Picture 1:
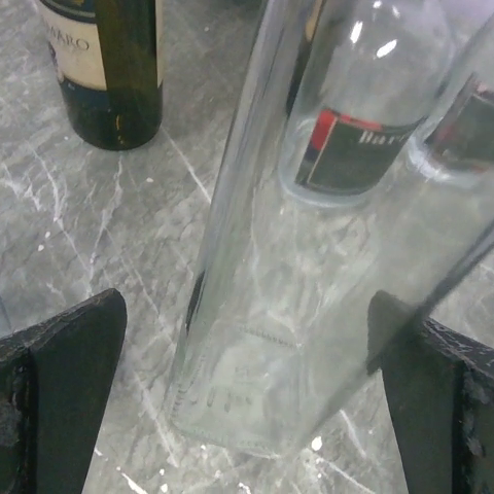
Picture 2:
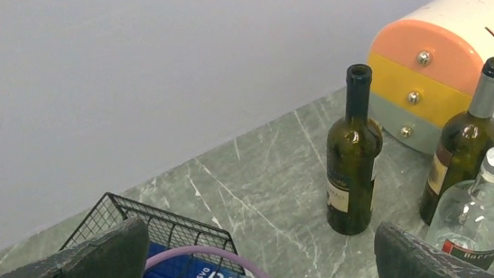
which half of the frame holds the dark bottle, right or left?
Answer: right
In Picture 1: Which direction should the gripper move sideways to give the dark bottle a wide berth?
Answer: right
